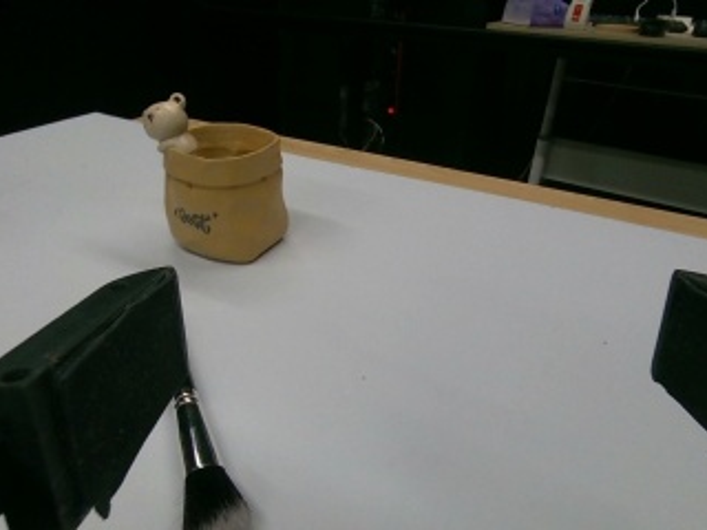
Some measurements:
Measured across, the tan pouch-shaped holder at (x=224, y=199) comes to 3.0 inches.
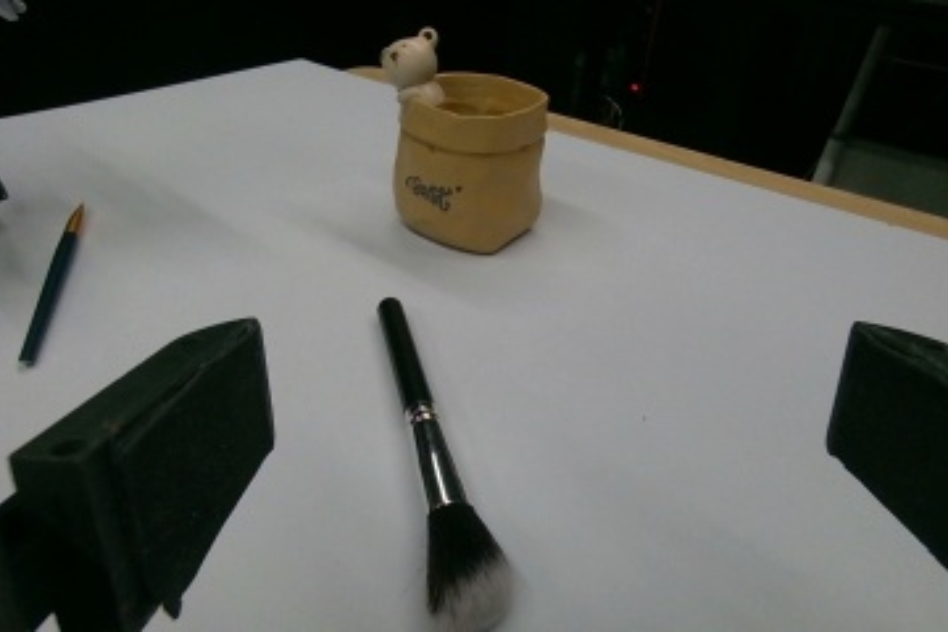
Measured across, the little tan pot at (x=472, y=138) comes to 3.0 inches.
